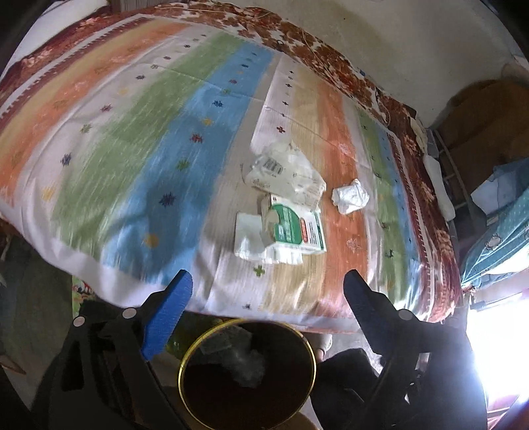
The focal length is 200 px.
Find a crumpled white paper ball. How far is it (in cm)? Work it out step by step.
Position in the image: (350, 196)
Endpoints: (344, 185), (356, 210)
Apparent size = sqrt((356 - 344)^2 + (210 - 185)^2) = 28 px
Actual size ≈ 5.9 cm
Depth = focal length * actual size / apparent size = 200 * 5.9 / 28 = 42.1 cm
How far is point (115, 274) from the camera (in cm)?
19.0
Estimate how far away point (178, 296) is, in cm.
9.2
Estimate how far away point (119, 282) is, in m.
0.191
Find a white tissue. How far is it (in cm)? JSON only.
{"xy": [247, 238], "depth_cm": 26.3}
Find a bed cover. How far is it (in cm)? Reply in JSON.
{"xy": [132, 132], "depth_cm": 24.6}
